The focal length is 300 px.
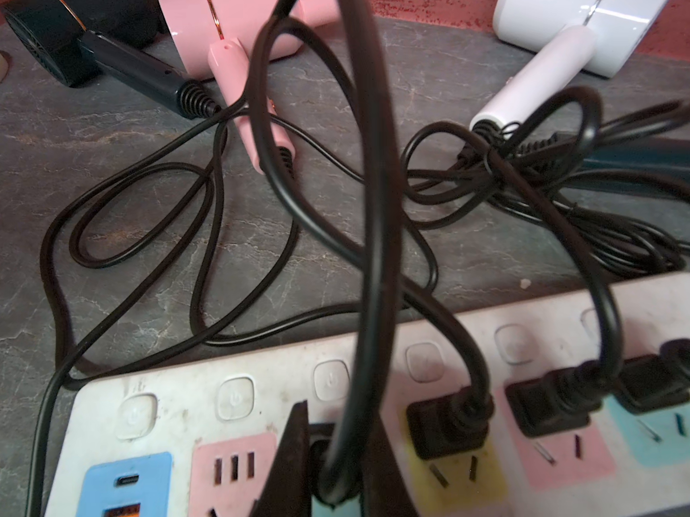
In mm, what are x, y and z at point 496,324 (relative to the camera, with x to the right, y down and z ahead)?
(70, 28, 141)

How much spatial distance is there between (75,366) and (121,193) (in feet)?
0.403

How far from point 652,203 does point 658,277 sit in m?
0.094

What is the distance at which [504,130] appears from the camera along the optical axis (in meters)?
0.211

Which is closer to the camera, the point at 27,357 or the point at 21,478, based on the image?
the point at 21,478

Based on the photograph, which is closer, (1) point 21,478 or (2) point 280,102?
(1) point 21,478

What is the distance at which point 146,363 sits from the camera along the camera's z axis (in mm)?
163

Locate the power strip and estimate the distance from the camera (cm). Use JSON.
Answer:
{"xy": [239, 392], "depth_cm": 13.0}

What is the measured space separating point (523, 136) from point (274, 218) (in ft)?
0.504

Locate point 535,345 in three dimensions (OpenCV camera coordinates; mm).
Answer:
(85, 36, 136)

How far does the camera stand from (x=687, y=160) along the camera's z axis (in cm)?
18.1

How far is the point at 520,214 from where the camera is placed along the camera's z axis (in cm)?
20.2

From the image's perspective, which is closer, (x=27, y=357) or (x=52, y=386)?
(x=52, y=386)

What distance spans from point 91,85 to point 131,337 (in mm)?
283

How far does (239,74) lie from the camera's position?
234 mm

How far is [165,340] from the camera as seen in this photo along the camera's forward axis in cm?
17.2

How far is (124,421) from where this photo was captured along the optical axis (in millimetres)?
125

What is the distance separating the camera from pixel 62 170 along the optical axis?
9.50 inches

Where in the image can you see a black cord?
(378, 229)
